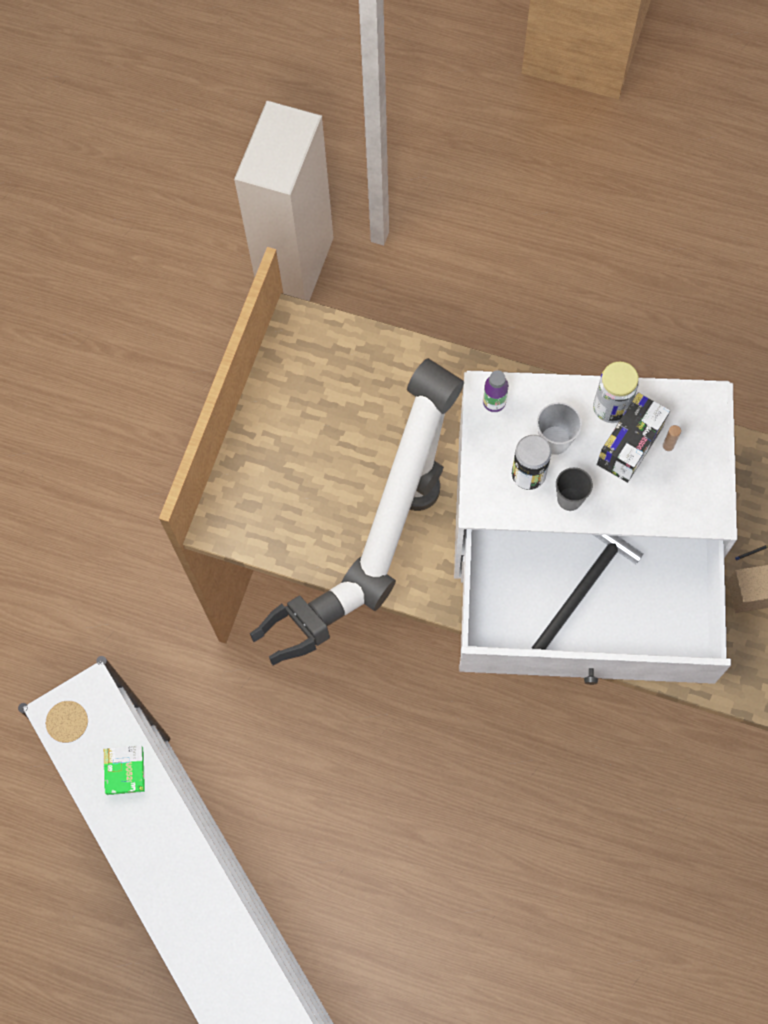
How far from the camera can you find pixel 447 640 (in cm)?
387.0

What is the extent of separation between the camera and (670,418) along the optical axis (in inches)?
111.52

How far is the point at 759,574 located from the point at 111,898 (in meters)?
1.786

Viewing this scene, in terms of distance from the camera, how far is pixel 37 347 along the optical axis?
4168 mm

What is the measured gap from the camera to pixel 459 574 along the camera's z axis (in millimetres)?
3073

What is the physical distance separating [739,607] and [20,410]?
2.099 m

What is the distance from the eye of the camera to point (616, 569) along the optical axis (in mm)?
2900

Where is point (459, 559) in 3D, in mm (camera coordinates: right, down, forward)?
(150, 94, 2955)

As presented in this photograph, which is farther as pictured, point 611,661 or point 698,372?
point 698,372

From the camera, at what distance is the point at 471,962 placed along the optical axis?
3.605 meters

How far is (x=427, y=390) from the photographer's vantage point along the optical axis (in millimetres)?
2716

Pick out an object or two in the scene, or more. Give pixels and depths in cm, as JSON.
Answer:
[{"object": "box", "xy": [632, 437], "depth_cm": 272.9}, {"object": "bottle", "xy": [495, 392], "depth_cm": 276.3}]

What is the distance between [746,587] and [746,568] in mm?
40

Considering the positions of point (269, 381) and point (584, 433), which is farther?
point (269, 381)

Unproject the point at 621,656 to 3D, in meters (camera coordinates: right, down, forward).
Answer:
(0.431, 0.262, 2.693)

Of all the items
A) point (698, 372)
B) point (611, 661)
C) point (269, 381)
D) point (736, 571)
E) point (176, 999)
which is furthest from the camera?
point (698, 372)

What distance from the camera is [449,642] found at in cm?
386.8

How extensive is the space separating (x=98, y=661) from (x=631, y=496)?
1.110 m
